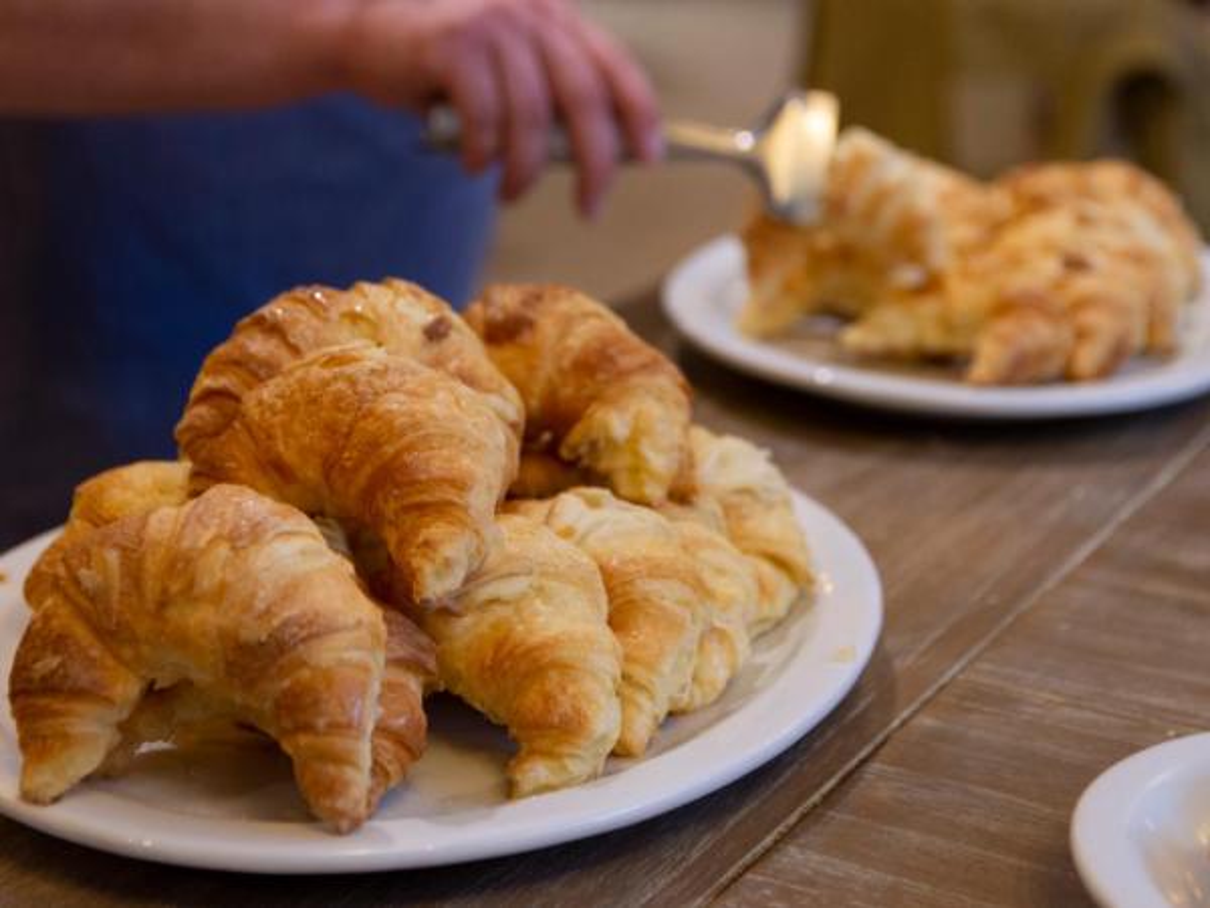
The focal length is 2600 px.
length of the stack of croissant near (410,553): 0.8 feet
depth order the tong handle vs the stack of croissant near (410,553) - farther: the tong handle
